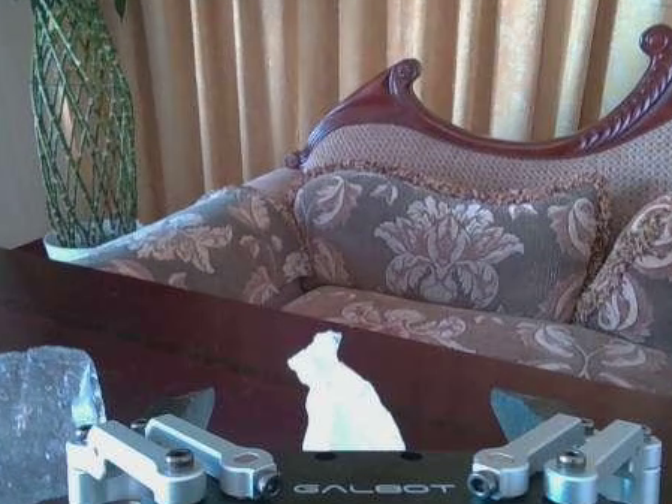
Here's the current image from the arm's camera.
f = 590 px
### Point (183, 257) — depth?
115 cm

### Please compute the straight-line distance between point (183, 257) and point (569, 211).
79 cm

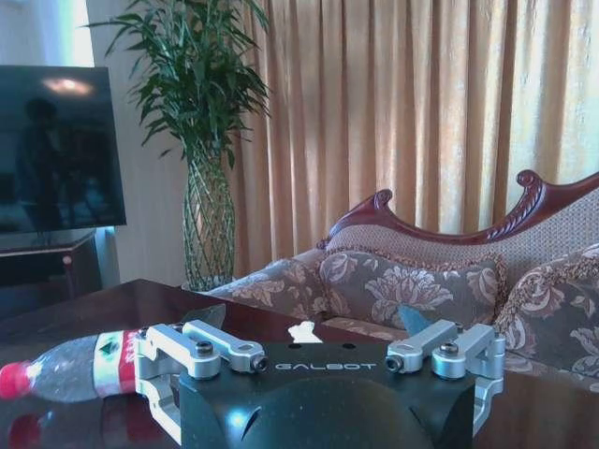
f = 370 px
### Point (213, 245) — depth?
213 cm

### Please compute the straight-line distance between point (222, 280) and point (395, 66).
158 cm

